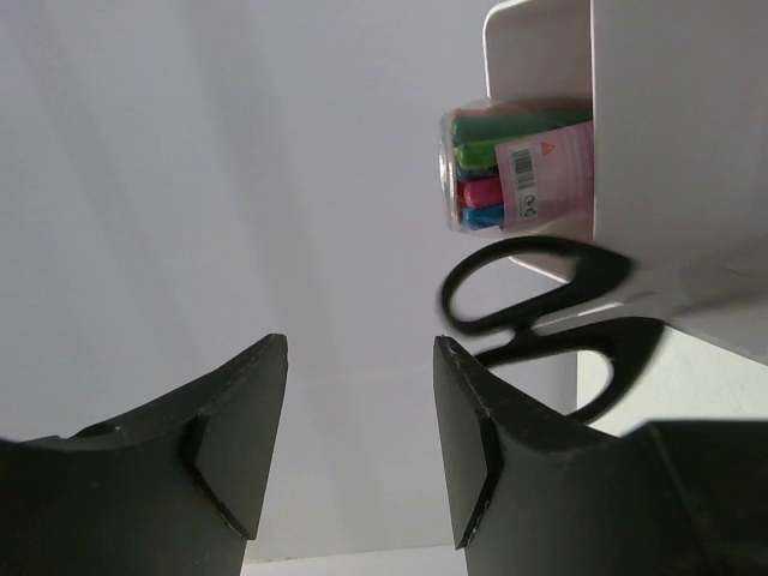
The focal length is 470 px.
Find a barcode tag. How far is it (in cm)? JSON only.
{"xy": [521, 156], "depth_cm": 14.6}
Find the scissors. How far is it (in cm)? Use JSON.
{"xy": [615, 309], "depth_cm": 13.7}
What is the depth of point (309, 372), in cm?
65.8
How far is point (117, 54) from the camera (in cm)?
47.9
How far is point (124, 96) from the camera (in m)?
0.499
